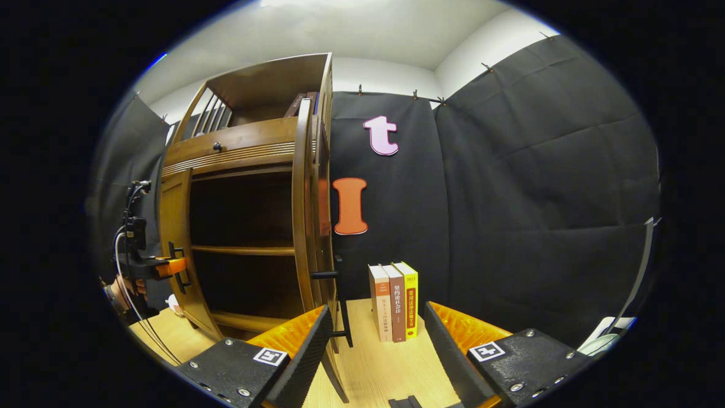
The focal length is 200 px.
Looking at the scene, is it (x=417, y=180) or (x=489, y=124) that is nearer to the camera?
(x=489, y=124)

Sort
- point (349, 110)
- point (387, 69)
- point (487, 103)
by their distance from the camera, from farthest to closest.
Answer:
point (387, 69)
point (349, 110)
point (487, 103)

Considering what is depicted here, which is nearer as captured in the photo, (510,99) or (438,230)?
(510,99)

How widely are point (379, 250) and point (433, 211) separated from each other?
0.398 metres

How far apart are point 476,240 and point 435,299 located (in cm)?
47.8

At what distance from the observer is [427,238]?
104.4cm

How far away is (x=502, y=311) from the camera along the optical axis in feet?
2.002

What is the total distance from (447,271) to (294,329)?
3.678 ft

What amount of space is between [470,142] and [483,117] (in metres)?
0.188

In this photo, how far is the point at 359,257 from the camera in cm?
101.2

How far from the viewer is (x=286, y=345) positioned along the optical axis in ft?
0.262

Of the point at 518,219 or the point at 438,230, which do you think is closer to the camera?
the point at 518,219

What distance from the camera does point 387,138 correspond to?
3.674ft

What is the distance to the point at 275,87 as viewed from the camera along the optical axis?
2.482ft

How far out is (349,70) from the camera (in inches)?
68.66

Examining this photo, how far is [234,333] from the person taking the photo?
1.491 ft

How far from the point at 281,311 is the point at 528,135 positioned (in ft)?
4.259

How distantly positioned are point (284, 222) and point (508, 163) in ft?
3.495

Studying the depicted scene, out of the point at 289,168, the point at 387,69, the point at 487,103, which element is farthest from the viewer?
the point at 387,69

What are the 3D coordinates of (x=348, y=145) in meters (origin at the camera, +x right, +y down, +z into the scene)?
(-0.082, -0.380, 1.085)

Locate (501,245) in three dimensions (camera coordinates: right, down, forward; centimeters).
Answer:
(62.9, 20.5, 71.3)

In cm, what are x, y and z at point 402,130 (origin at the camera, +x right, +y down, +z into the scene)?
(24.7, -52.7, 114.9)

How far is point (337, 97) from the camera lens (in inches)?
44.65
